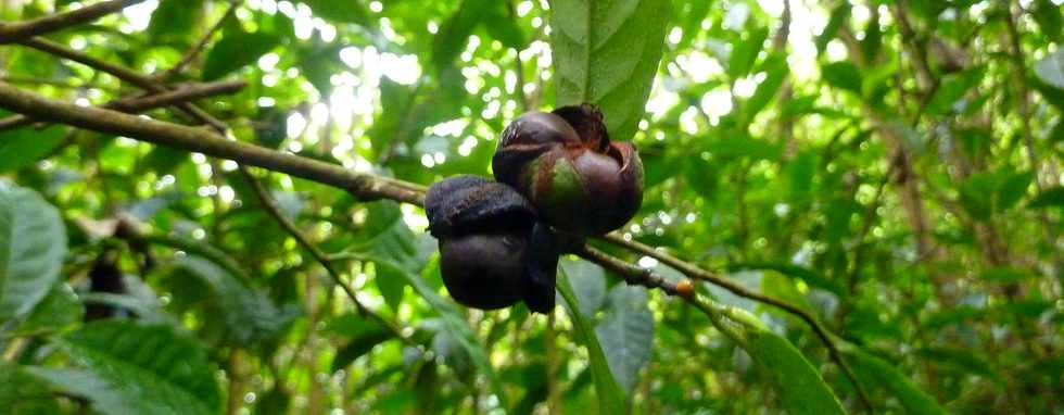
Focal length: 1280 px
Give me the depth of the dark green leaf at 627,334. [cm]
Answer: 37.2
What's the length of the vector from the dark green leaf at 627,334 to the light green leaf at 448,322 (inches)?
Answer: 2.9
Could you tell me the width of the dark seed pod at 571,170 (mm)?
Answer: 23
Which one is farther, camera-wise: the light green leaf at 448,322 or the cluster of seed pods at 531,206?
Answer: light green leaf
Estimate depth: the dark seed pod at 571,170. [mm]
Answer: 238
